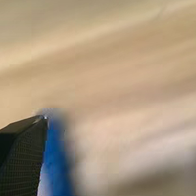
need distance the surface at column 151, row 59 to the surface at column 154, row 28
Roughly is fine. 2 cm
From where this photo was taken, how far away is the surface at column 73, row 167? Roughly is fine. 16 cm
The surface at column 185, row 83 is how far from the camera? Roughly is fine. 16 cm
